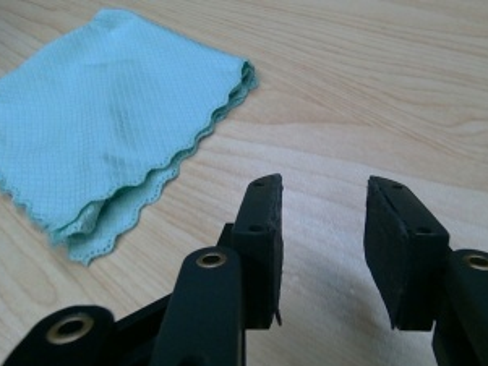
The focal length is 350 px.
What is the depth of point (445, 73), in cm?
17.7
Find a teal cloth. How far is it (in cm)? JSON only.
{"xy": [80, 131], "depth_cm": 17.8}
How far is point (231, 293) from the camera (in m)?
0.062
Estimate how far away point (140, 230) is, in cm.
14.4
